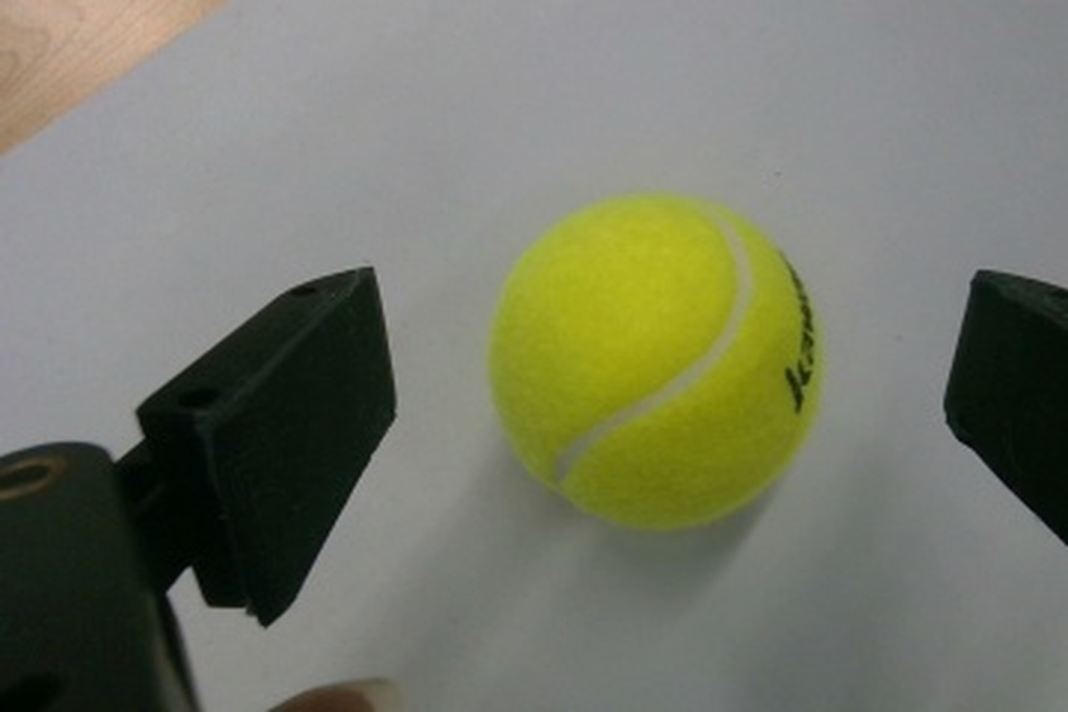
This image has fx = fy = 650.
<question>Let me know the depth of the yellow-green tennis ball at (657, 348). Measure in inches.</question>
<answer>3.9</answer>
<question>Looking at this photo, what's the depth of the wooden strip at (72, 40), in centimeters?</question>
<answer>21.5</answer>
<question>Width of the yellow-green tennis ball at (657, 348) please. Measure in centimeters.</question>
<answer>5.9</answer>
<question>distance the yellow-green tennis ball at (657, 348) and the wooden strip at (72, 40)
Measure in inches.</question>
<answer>9.7</answer>
